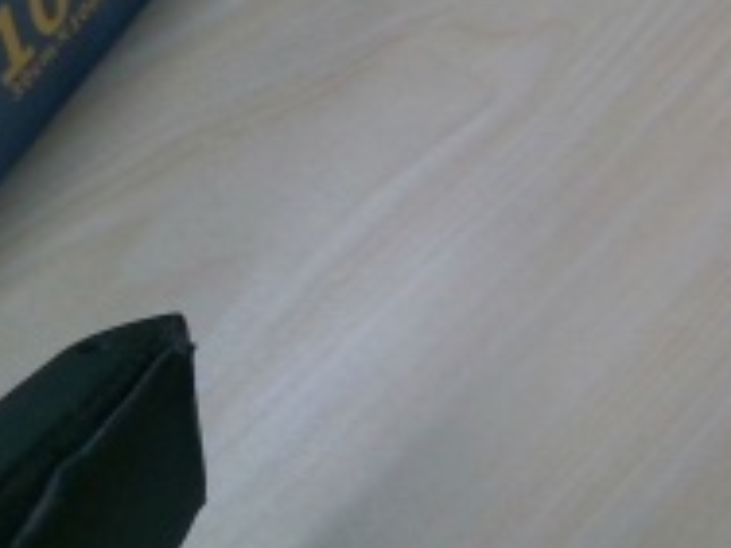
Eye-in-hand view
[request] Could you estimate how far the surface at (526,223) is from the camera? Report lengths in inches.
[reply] about 7.5 in
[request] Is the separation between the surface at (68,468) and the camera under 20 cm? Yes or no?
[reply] yes
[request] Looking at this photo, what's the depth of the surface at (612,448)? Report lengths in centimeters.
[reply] about 17.0 cm
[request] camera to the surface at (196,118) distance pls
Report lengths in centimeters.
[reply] about 19.9 cm
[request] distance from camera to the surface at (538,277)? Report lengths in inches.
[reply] about 7.3 in
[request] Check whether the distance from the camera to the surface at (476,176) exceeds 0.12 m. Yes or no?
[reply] yes
